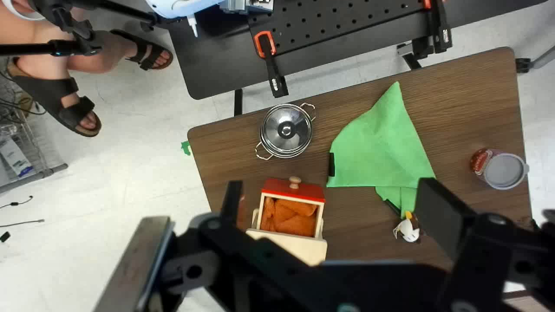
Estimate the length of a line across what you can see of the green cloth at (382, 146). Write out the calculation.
Real size ≈ 18.4 cm
Edges: (347, 125), (432, 176)
Apparent size = √((432 − 347)² + (176 − 125)²) = 99 px
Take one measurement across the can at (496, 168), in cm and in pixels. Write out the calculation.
Real size ≈ 6.1 cm
Edges: (487, 183), (507, 153)
Apparent size = √((507 − 487)² + (183 − 153)²) = 36 px
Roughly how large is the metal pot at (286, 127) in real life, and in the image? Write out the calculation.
Real size ≈ 10.6 cm
Edges: (281, 157), (289, 104)
Apparent size = √((289 − 281)² + (157 − 104)²) = 54 px
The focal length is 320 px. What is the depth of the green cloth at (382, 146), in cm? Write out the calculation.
Depth = focal length × real size / apparent size = 320 × 18.4 / 99 = 59.5 cm
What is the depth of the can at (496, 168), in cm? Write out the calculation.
Depth = focal length × real size / apparent size = 320 × 6.1 / 36 = 54.2 cm
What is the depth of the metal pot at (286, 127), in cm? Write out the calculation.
Depth = focal length × real size / apparent size = 320 × 10.6 / 54 = 62.8 cm
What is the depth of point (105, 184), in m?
1.580
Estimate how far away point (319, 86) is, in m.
1.319
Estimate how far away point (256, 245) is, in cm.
9.4
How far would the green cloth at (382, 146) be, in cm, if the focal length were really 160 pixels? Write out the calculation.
Depth = focal length × real size / apparent size = 160 × 18.4 / 99 = 29.7 cm
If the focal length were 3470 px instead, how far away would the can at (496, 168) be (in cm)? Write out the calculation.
Depth = focal length × real size / apparent size = 3470 × 6.1 / 36 = 588.0 cm
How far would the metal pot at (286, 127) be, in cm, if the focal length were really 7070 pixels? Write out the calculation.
Depth = focal length × real size / apparent size = 7070 × 10.6 / 54 = 1387.8 cm
